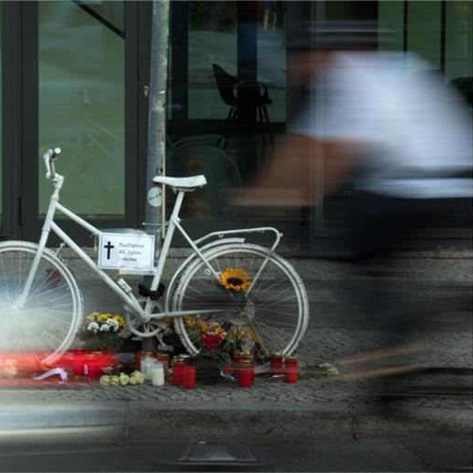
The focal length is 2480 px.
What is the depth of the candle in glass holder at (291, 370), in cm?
1283.6
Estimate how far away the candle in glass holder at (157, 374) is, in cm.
1266.4
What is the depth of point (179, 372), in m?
12.625
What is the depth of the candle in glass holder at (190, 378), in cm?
1248.4
